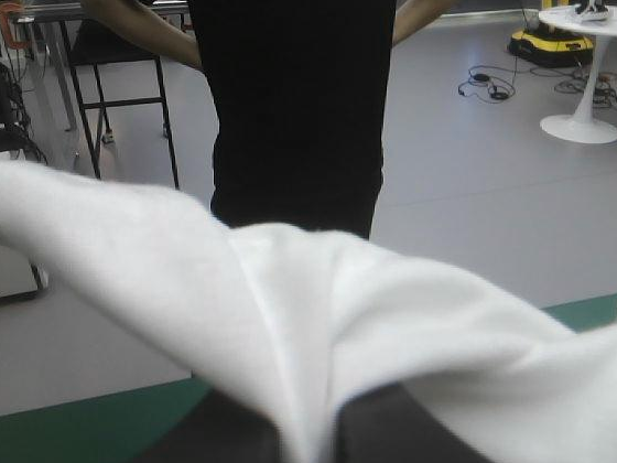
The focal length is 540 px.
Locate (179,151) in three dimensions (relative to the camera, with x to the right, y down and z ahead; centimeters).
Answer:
(-80.1, -49.6, 334.8)

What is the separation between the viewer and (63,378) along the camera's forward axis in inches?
73.90

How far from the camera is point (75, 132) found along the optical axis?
3.275 meters

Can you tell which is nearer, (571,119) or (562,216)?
(562,216)

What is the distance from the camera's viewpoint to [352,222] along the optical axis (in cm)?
109.9

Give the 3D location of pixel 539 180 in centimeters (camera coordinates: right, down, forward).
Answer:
(120.3, -26.9, 285.7)

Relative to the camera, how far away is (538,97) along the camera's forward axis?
12.694ft

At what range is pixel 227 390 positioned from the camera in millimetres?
81

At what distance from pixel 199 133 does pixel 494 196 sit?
6.257ft

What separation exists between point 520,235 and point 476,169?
649 mm

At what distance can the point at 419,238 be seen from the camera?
7.969 feet

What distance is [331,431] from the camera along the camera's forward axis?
81 mm

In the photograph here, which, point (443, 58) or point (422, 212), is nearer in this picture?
point (422, 212)

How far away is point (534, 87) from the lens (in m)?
4.046

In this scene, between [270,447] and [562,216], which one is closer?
[270,447]

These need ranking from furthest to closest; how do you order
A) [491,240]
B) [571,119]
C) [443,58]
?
[443,58] > [571,119] > [491,240]

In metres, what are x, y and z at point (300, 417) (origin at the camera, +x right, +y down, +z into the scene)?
(-0.001, 0.027, 0.081)

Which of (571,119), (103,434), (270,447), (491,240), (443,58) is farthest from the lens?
(443,58)

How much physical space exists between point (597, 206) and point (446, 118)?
1.234m

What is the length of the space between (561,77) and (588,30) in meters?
1.307

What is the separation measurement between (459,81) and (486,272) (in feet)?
8.046

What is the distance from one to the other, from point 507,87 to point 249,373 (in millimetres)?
4265

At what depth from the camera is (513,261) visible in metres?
2.273
